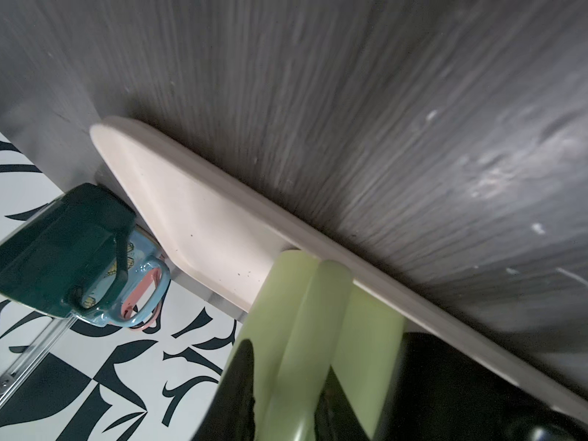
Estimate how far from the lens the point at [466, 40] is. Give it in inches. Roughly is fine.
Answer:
2 in
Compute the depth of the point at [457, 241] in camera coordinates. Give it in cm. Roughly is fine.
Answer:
8 cm
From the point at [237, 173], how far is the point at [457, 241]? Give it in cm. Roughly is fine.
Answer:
9 cm
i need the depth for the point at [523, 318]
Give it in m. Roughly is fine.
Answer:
0.10 m
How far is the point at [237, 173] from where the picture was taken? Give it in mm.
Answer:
114 mm
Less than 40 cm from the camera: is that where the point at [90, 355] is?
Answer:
No
